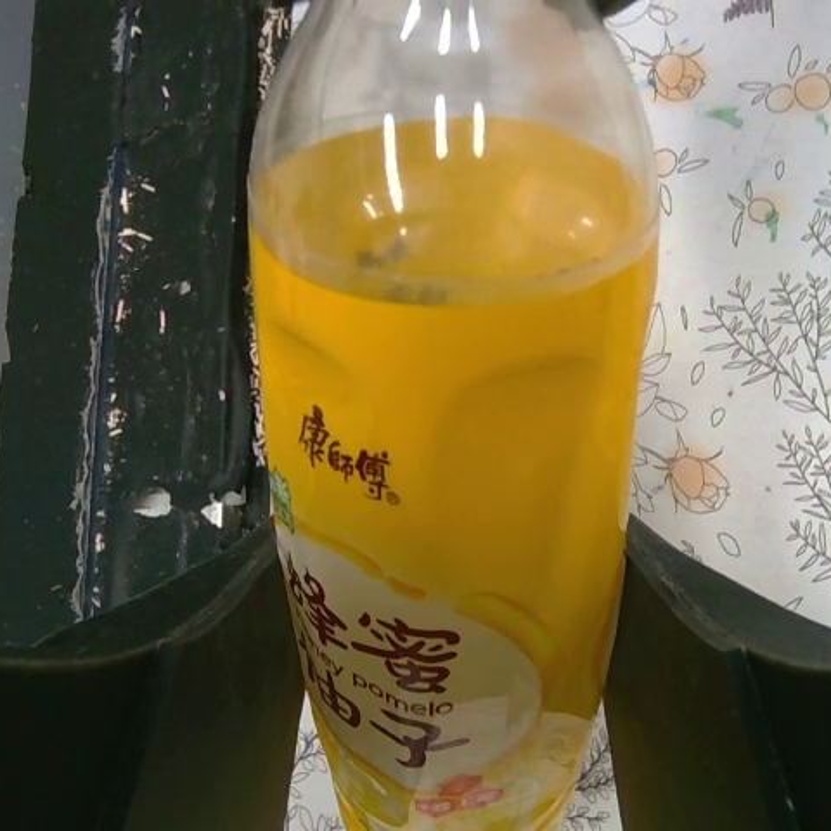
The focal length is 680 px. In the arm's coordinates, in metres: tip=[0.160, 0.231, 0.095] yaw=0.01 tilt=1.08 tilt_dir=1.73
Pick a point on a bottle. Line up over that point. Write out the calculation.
Bottle: at (454, 180)
Going straight down, the gripper lands at: (458, 510)
Error right in the picture ≈ 0.023 m
Error up in the picture ≈ 0.030 m
Picture right, in the arm's axes = (cos(yaw), sin(yaw)) = (cos(0.01), sin(0.01)) = (1.000, 0.010)
Picture up, in the arm's axes = (-sin(yaw), cos(yaw)) = (-0.010, 1.000)
Move = error right × picture right + error up × picture up = 0.023 × (1.000, 0.010) + 0.030 × (-0.010, 1.000) = (0.023, 0.030) m
New position = tip + move = (0.160, 0.231) + (0.023, 0.030) = (0.183, 0.261) m
Length of the move = √(0.023² + 0.030²) = 0.038 m
Lined up before moving (within 0.02 m)? 0.038 ≥ 0.02, so no
